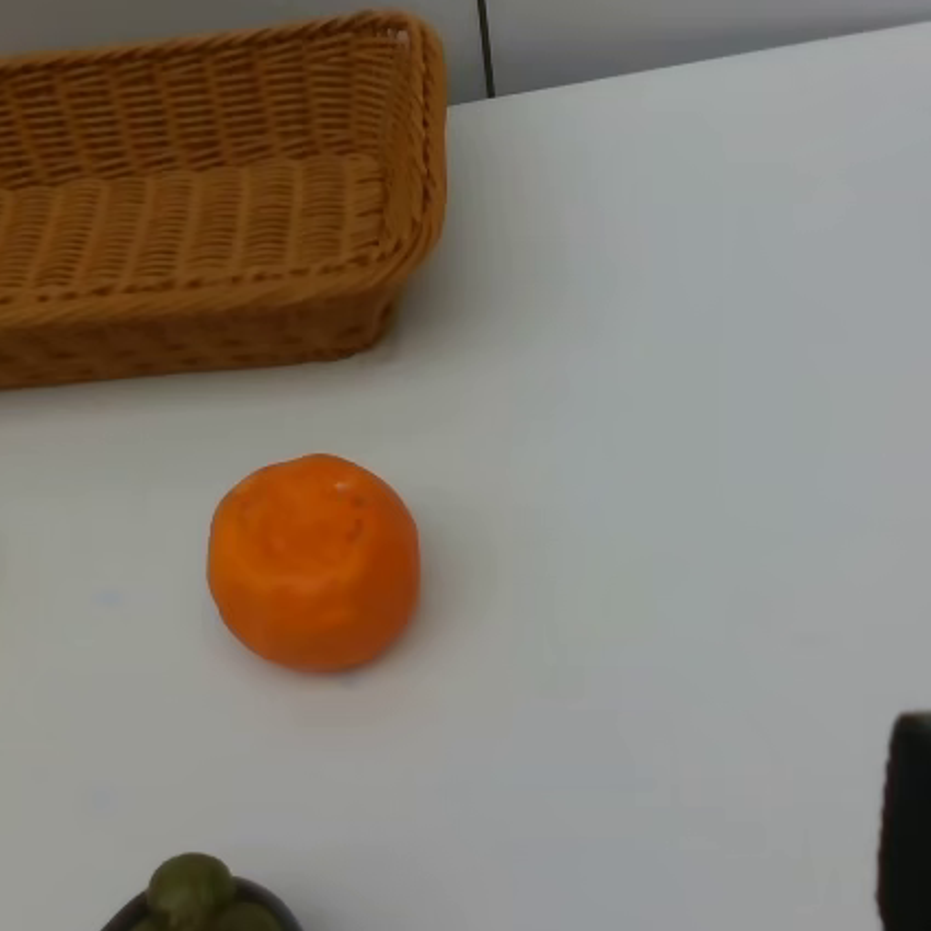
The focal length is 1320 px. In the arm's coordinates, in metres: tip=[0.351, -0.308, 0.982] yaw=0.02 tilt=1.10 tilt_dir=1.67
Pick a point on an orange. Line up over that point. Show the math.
Orange: pixel (316, 564)
Going straight down, the gripper lands: below the picture
Offset right in the picture ≈ -0.055 m
Offset up in the picture ≈ 0.188 m
Picture right, in the arm's axes = (cos(yaw), sin(yaw)) = (cos(0.02), sin(0.02)) = (1.000, 0.020)
Picture up, in the arm's axes = (-sin(yaw), cos(yaw)) = (-0.020, 1.000)
Move = offset right · picture right + offset up · picture up = -0.055 · (1.000, 0.020) + 0.188 · (-0.020, 1.000) = (-0.059, 0.187) m
Target = tip + move = (0.351, -0.308) + (-0.059, 0.187) = (0.292, -0.121) m
Length of the move = √((-0.059)² + 0.187²) = 0.196 m
Already lined up (within 0.02 m)? 0.196 ≥ 0.02, so no
